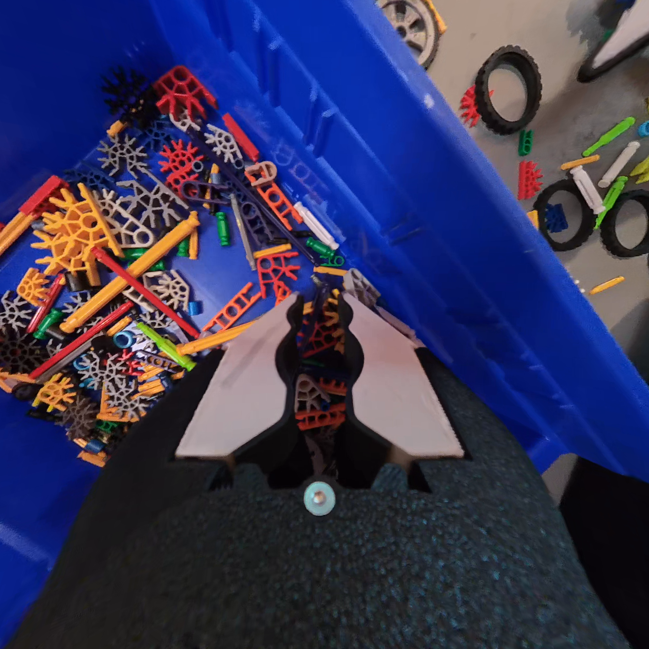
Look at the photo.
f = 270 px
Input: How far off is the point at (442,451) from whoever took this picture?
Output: approximately 6.3 cm
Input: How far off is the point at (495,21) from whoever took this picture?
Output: approximately 16.2 cm
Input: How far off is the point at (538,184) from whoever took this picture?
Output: approximately 17.6 cm
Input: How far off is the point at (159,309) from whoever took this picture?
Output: approximately 15.0 cm
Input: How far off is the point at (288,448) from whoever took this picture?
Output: approximately 7.4 cm
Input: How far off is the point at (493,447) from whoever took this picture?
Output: approximately 6.4 cm
